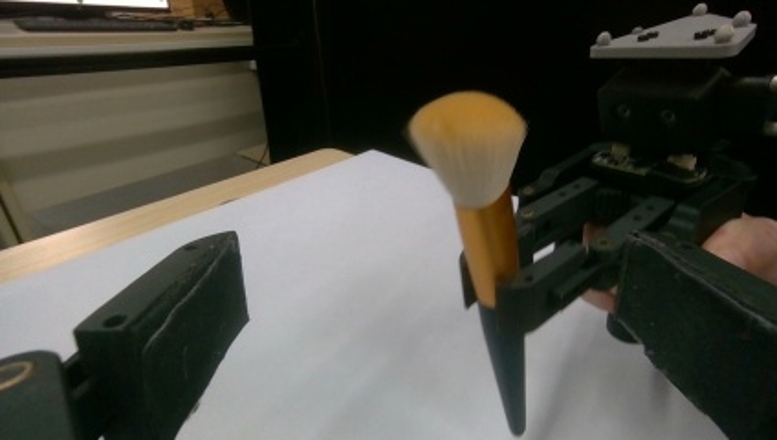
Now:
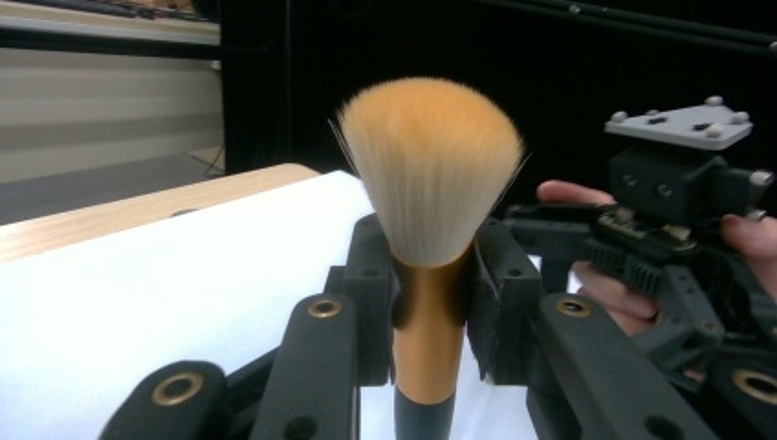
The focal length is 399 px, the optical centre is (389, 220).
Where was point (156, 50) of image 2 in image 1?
[196, 57]
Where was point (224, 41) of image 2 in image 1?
[256, 40]
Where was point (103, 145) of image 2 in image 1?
[161, 154]
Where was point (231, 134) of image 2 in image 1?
[273, 130]
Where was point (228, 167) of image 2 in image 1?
[272, 160]
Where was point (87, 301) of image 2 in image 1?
hidden
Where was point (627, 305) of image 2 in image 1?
hidden
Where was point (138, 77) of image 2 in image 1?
[184, 86]
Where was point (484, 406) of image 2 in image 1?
hidden
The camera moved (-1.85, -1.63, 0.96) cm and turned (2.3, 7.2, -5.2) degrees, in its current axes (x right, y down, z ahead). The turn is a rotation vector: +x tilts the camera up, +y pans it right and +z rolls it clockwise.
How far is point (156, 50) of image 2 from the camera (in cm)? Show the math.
In image 1: (196, 57)
Lens distortion: small
Corrected for the turn = (196, 57) rotated by (-2.3, -7.2, 5.2) degrees = (150, 45)
Parallax in x = 150 - 156 = -6 px, too small to triangulate
Estimated depth ≈ 104.8 cm
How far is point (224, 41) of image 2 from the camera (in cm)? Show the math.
In image 1: (256, 40)
Lens distortion: small
Corrected for the turn = (256, 40) rotated by (-2.3, -7.2, 5.2) degrees = (218, 37)
Parallax in x = 218 - 224 = -6 px, too small to triangulate
Estimated depth ≈ 122.7 cm
